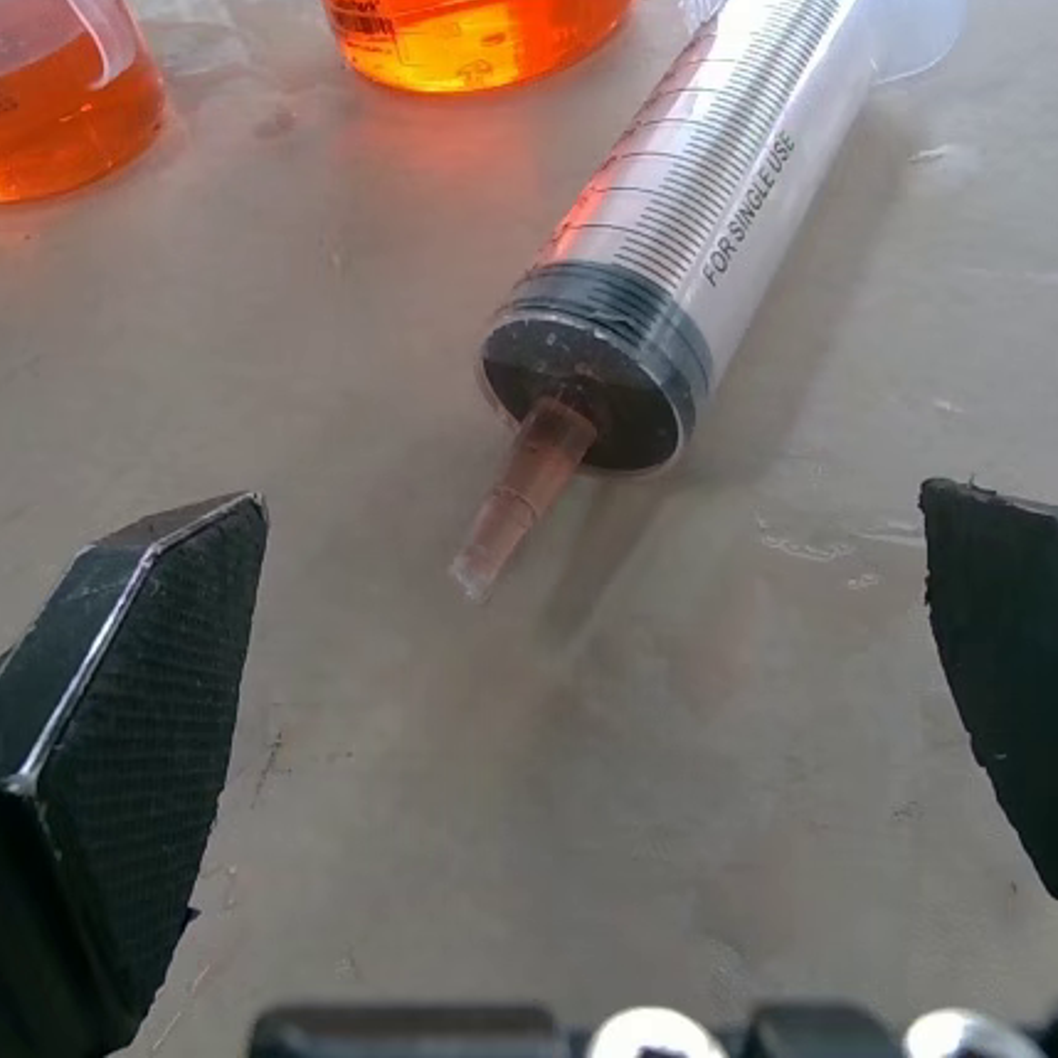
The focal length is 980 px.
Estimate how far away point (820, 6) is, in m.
0.189
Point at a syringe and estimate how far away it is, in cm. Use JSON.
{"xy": [607, 348], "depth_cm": 14.2}
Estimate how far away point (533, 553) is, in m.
0.149
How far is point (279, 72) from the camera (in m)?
0.262
